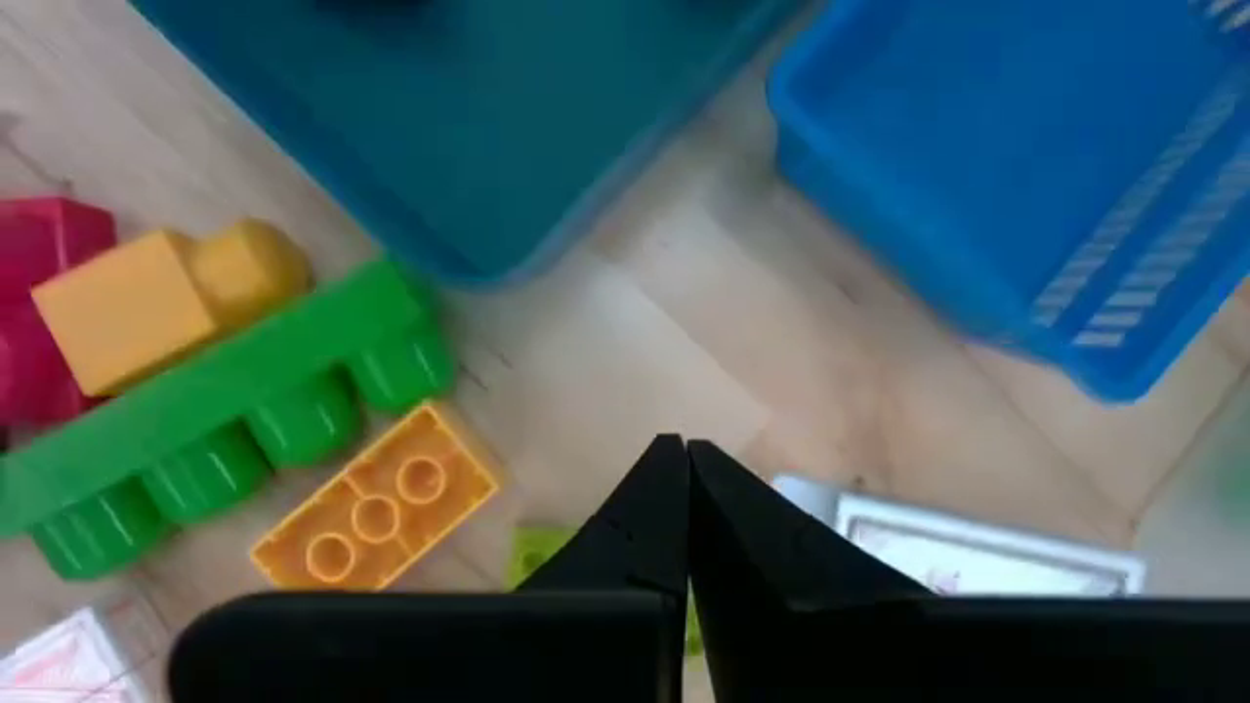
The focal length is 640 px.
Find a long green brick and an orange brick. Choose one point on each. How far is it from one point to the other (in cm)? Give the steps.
Long green brick: pixel (217, 440), depth ≈ 16.9 cm
Orange brick: pixel (375, 496), depth ≈ 17.1 cm
Gap across the image ≈ 4.5 cm
Depth gap = 17.1 - 16.9 = 0.2 cm
Straight-line distance = sqrt(gap across the image^2 + depth gap^2) = sqrt(4.5^2 + 0.2^2) = 4.5 cm
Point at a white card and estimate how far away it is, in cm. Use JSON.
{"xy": [987, 557], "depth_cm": 18.1}
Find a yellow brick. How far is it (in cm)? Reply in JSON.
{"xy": [166, 293], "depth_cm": 16.3}
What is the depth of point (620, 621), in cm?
3.4
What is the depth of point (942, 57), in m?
0.200
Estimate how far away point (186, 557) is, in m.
0.190
